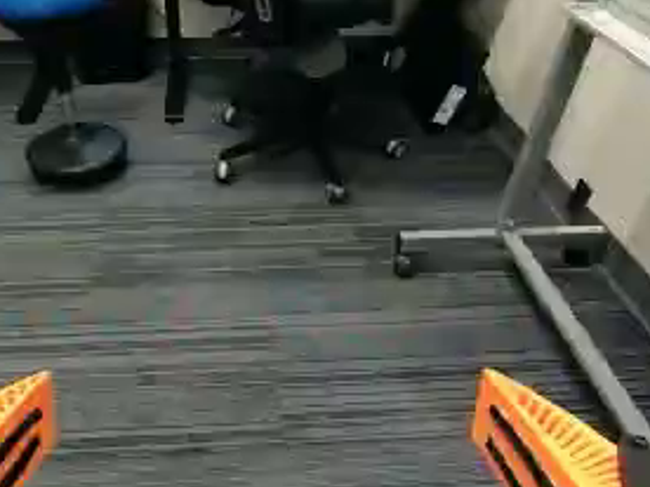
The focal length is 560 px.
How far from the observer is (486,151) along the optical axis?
2120 millimetres

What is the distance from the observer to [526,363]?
134.4 cm

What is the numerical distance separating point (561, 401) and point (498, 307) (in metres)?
0.29

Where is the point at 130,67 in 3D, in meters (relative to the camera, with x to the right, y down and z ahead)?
(-0.838, -0.754, 2.324)

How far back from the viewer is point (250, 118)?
2160mm

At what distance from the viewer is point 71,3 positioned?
54.01 inches

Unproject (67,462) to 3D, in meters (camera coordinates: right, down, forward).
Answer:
(-0.502, 0.426, 1.014)

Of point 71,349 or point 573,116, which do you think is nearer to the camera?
point 71,349

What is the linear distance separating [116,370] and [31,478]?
0.928 ft

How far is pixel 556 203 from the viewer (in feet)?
5.90

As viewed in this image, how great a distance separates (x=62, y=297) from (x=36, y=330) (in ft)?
0.39

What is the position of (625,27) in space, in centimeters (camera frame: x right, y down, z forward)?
(51.5, -37.7, 106.6)

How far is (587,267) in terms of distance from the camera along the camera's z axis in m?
1.64

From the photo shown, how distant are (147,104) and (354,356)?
1472 millimetres

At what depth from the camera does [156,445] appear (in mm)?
1066

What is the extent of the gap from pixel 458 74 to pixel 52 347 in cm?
171.2

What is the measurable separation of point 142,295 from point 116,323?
0.11 m

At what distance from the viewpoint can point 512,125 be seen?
2.10 m

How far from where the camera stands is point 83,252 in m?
1.49
